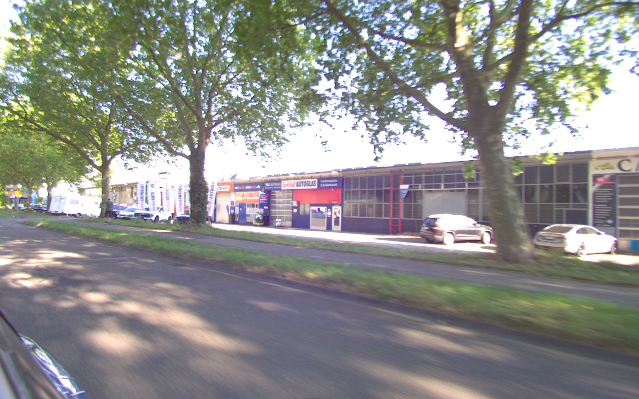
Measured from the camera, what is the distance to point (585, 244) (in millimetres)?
15520

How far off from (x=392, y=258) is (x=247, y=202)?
30.7 metres

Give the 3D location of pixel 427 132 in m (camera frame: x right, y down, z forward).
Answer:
(5.40, -3.08, 15.94)

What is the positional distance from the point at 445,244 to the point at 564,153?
781 centimetres

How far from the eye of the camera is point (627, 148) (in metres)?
17.1

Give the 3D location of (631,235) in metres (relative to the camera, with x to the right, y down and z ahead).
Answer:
(16.69, 1.93, 17.49)

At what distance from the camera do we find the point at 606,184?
18063 mm

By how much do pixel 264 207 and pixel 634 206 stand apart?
29018mm

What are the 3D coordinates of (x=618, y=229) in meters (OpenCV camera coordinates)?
(16.21, 1.62, 17.68)

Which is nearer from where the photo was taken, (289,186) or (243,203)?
(289,186)

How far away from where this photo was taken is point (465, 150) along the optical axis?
14.5m

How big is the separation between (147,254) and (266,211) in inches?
980

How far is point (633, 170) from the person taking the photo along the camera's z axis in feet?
57.2

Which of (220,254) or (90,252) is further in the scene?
(90,252)

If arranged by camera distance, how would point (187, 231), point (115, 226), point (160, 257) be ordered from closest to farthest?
point (160, 257) → point (187, 231) → point (115, 226)

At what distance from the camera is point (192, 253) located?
11064 mm

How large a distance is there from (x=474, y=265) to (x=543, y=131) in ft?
28.8

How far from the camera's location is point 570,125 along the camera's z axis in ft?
35.3

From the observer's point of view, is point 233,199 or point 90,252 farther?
point 233,199

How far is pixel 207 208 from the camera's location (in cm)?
1849

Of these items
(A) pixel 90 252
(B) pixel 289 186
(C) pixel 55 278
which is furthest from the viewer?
(B) pixel 289 186

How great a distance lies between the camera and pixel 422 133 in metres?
16.1

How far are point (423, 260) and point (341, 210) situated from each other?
20557mm
